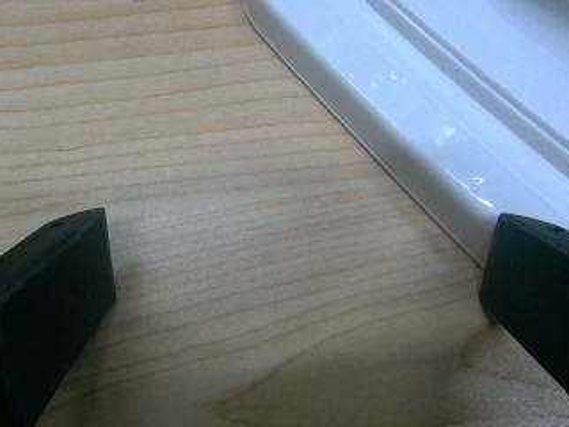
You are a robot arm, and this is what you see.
<question>Which sits closer to the camera, the spot at <440, 335> or the spot at <338, 136>, in this frame?</question>
<answer>the spot at <440, 335></answer>
<question>distance from camera to the spot at <409, 171>, in cm?</question>
<answer>about 11.1 cm</answer>
<question>Is the camera more than 20 cm away from the spot at <112, 194>? Write 1 for yes and 0 for no.</question>
<answer>0</answer>
<question>Judging from the image, how far is the spot at <511, 143> from the spot at <338, 136>, in cm?</question>
<answer>about 4.9 cm</answer>
<question>The spot at <146, 155> — depth, in cm?</question>
<answer>about 11.3 cm</answer>
